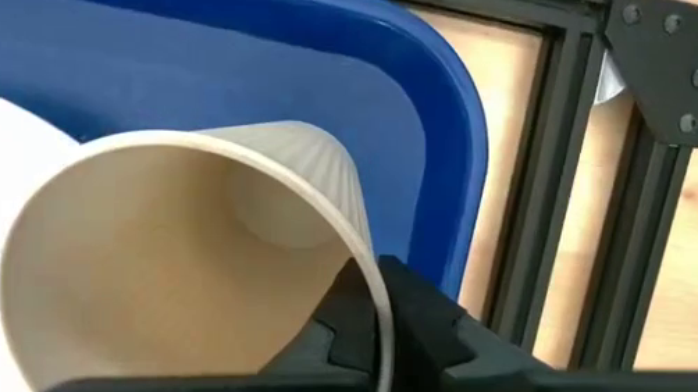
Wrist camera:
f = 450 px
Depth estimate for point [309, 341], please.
It's 64 millimetres away.
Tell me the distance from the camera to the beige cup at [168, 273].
137 millimetres from the camera.
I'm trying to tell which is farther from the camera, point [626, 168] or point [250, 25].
point [626, 168]
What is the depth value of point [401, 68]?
Depth: 210 millimetres.
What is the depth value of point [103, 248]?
Maybe 116 millimetres.
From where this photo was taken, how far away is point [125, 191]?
It's about 115 millimetres away.
